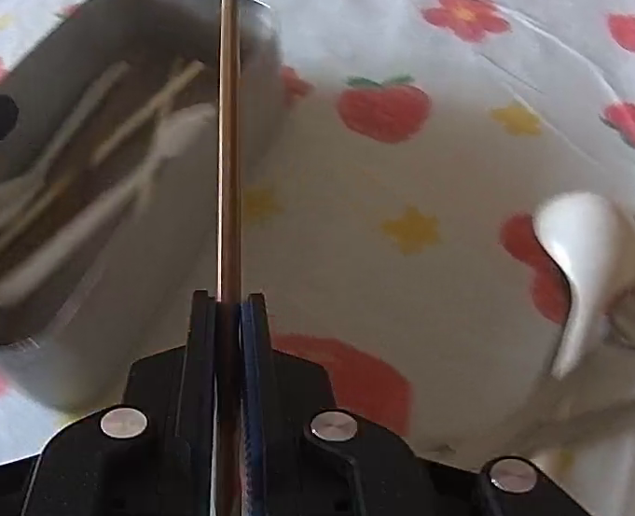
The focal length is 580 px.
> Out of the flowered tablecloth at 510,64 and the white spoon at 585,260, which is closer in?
the white spoon
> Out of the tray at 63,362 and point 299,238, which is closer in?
the tray at 63,362
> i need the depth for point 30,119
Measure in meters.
0.265 meters
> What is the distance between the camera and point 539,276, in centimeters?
23.1 centimeters
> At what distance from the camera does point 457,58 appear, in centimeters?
31.1 centimeters
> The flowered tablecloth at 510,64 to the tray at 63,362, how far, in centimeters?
27.6 centimeters
